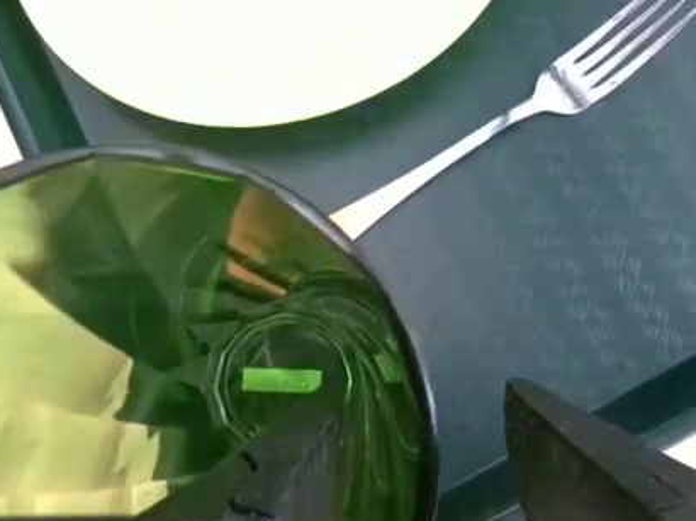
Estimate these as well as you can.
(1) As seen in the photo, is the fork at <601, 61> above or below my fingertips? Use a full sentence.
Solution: The fork at <601, 61> appears above the fingertips in the photo.
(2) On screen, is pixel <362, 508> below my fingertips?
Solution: Yes.
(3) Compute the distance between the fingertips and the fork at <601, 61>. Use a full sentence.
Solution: The fork at <601, 61> sits 21.0 cm from the gripper's fingertips.
